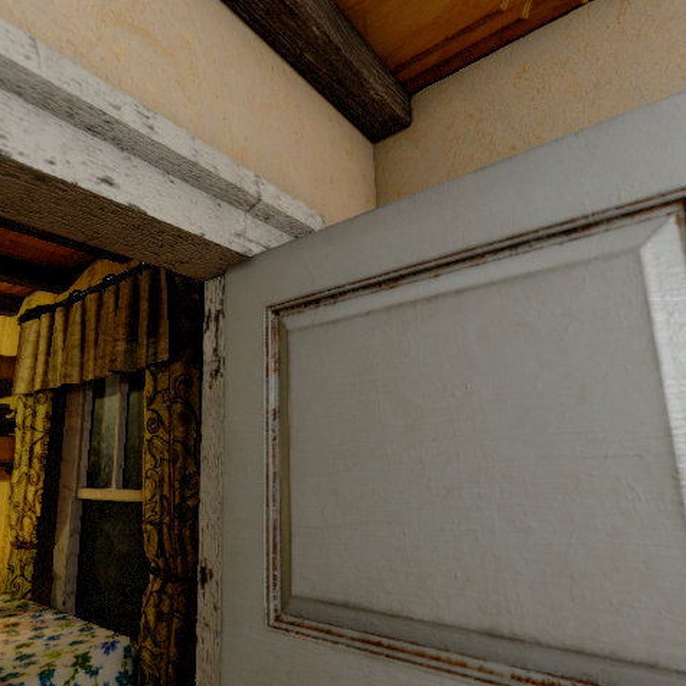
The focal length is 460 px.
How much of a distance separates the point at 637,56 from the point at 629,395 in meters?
1.17

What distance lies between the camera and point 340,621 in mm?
863

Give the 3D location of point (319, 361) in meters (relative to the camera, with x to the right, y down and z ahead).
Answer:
(-0.05, 0.04, 0.98)

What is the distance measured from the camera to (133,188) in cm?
92

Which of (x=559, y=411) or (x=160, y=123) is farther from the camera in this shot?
(x=160, y=123)

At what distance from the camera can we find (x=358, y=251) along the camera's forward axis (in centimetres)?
96

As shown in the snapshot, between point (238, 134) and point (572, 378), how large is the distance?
100cm

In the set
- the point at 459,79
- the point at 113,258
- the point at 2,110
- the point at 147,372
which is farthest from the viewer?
the point at 113,258

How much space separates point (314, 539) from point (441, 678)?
1.04 feet

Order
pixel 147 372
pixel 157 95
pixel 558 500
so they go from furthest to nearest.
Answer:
pixel 147 372 → pixel 157 95 → pixel 558 500

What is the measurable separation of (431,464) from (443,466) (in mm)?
21

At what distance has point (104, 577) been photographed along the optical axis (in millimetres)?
2548

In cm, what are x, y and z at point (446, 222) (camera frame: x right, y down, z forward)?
(19, -22, 85)

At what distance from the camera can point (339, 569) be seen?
865mm

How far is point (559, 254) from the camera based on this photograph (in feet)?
2.40

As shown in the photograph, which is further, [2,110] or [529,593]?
[2,110]

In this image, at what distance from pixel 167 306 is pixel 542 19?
1845mm

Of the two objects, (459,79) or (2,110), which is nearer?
(2,110)

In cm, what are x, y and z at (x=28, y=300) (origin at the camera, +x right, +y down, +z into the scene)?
(-246, -33, 365)

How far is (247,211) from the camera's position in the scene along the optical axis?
116 centimetres

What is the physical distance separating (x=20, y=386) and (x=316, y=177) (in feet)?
8.16

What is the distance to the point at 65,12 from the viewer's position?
878 millimetres

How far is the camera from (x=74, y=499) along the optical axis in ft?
9.11
